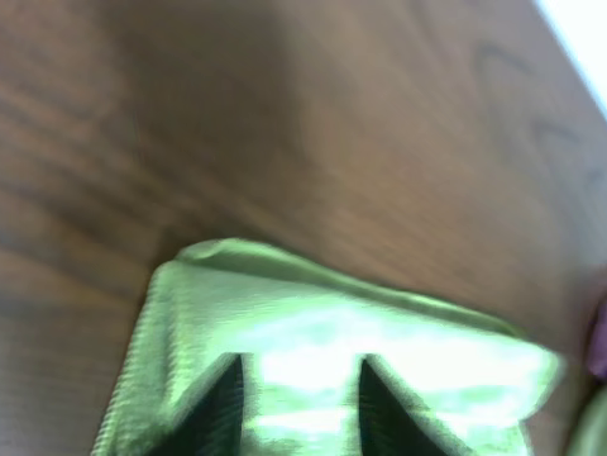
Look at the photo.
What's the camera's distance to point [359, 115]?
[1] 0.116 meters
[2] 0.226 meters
2
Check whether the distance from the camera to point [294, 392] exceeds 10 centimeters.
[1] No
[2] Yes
2
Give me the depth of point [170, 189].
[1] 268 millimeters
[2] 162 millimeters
2
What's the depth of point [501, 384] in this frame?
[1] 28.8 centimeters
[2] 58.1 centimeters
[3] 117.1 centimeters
1
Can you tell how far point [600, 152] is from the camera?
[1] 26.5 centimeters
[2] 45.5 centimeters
2
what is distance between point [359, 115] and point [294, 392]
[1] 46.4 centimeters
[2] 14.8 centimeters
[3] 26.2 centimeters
2
